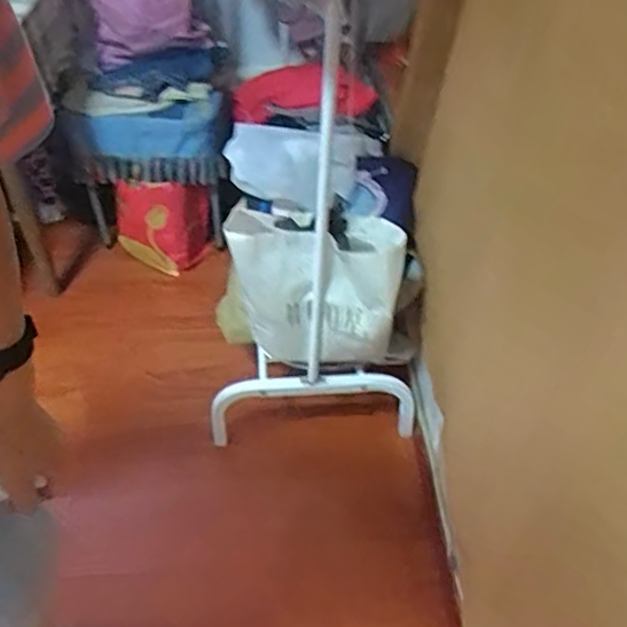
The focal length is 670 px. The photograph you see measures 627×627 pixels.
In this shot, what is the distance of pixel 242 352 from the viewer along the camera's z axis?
1.56 m

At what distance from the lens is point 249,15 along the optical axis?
175.4 centimetres

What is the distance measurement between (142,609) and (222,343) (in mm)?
618

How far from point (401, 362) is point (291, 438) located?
28.5 cm

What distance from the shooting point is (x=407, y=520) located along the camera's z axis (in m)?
1.27

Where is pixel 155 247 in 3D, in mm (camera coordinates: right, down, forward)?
(-395, -166, 1680)

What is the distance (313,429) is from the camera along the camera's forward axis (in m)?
1.42

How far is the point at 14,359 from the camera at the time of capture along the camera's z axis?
1.845 feet

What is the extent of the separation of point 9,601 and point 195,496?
2.214 ft

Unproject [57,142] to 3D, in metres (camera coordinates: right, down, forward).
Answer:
(-0.627, -0.419, 1.656)

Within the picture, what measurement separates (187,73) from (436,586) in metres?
1.20

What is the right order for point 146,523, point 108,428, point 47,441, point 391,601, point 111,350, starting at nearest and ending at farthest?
point 47,441 → point 391,601 → point 146,523 → point 108,428 → point 111,350

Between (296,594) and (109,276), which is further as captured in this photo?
(109,276)

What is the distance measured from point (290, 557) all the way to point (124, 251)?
932 millimetres

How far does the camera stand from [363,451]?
1363 mm

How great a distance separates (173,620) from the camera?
1.17m

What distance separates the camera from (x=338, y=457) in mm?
1371

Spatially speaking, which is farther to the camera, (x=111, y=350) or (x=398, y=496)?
(x=111, y=350)

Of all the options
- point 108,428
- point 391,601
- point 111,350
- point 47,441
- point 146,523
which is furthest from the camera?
point 111,350

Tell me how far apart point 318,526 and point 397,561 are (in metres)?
0.17

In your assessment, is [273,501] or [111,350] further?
[111,350]

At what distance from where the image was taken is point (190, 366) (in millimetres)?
1561

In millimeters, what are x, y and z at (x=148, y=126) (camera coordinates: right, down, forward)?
(-377, -427, 1539)
